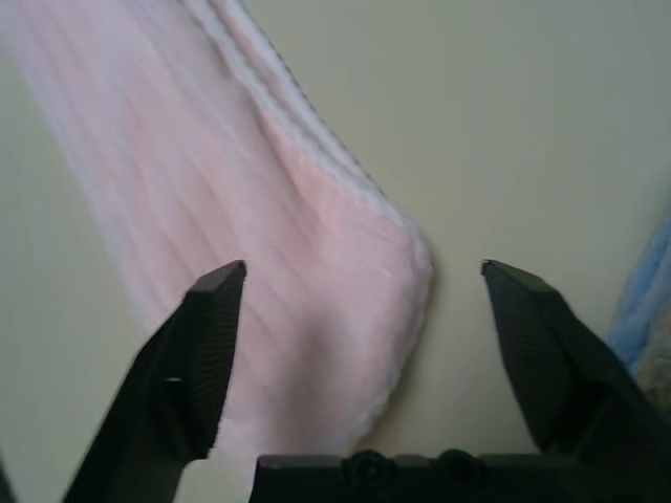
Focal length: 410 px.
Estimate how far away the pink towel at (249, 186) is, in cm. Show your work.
Actual span ≈ 14.6 cm
Edge pixels: (112, 258), (337, 141)
Apparent span = sqrt((337 - 112)^2 + (258 - 141)^2) = 254 px
Distance from the camera = focal length * actual span / apparent span = 410 * 14.6 / 254 = 23.6 cm
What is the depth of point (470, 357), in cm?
20.9
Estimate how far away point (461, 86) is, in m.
0.231
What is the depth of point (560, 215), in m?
0.211
